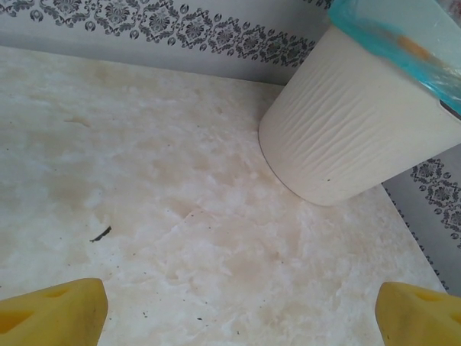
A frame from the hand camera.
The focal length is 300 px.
- State the lateral offset of the bin at (351, 130) with respect to the gripper tips. Measure in meters.
- Right by 0.143 m
- What is the remaining forward travel for the fingers to reach the bin at (351, 130)? Measure in meters.
- Approx. 0.313 m
